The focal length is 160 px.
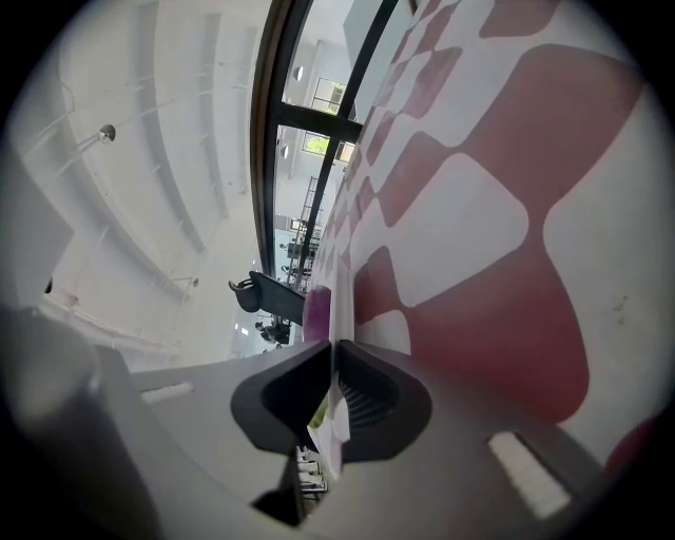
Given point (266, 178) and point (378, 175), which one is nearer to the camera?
point (378, 175)

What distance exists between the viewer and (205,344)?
3.065 m

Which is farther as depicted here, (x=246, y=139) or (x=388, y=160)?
(x=246, y=139)

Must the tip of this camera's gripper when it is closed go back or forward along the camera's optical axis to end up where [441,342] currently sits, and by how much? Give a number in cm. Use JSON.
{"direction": "back", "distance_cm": 3.2}

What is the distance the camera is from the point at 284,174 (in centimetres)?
563.6

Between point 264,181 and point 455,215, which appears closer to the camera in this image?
point 455,215

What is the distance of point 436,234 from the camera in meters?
0.092

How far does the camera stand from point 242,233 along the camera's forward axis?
4.185m

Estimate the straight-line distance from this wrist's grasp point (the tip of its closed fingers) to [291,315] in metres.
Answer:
1.046

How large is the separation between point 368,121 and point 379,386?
42.7 cm

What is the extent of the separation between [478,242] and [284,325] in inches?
119.81

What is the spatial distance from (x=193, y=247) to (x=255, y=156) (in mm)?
4533

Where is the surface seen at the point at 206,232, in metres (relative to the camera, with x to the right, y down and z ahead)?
(-3.618, -0.961, 3.579)

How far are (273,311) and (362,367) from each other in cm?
114.4

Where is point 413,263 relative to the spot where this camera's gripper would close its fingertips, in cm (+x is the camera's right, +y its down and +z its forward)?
(6.2, -5.6, 0.3)

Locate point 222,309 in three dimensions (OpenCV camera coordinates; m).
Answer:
(-2.962, 1.064, 3.465)

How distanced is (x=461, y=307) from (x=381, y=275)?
0.289 feet

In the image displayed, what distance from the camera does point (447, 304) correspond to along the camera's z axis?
76mm

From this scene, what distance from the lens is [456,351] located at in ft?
0.210

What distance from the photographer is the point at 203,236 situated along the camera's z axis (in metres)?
3.505

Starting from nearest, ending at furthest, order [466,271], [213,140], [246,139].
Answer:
[466,271] < [213,140] < [246,139]

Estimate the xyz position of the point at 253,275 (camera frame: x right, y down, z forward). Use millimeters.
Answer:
(-470, 45, 822)

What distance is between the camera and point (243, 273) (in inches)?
154.49

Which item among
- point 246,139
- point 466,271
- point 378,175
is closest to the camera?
point 466,271

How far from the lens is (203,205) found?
3208 millimetres

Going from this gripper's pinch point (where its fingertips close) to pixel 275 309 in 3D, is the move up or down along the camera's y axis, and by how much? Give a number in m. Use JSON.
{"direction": "down", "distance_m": 0.239}

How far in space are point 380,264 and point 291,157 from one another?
22.406 feet
